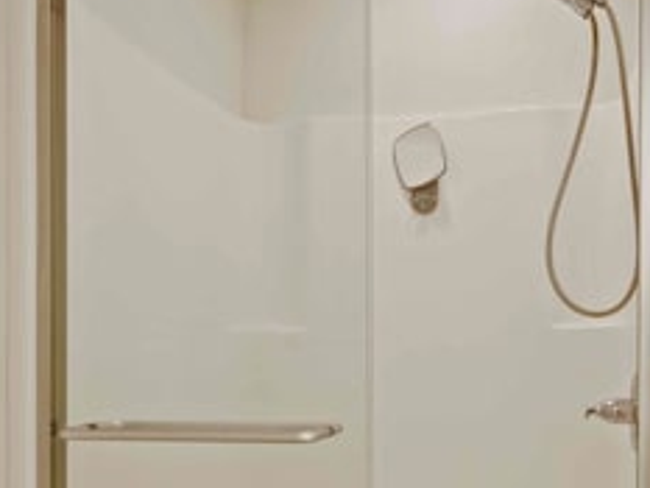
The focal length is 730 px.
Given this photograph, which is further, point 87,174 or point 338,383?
point 87,174

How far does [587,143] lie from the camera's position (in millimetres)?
1840

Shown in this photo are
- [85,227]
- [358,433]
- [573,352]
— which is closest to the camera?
[358,433]

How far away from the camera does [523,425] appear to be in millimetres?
1933

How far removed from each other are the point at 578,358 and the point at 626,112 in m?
0.70

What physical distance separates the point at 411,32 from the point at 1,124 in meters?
0.95

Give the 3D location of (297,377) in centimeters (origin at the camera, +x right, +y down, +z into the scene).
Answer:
(-4, 26, 139)

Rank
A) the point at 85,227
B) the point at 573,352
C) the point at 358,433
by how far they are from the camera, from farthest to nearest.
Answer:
the point at 573,352 > the point at 85,227 > the point at 358,433

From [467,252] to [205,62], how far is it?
86 centimetres

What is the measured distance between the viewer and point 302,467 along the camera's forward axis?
4.56 feet

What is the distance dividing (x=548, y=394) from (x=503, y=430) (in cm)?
17

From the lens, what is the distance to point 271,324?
4.67 ft

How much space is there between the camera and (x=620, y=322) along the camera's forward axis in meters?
1.69

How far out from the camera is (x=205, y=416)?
4.81 feet

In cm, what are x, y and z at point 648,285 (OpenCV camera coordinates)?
(54, 7, 114)

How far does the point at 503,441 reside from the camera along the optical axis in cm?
195

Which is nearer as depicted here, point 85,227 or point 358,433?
point 358,433

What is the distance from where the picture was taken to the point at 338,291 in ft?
4.54

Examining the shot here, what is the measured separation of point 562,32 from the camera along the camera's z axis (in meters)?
1.99

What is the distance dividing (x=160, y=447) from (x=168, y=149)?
590 mm

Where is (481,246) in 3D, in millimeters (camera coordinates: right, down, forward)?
(450, 12, 2042)

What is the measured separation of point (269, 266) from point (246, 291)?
0.07 metres
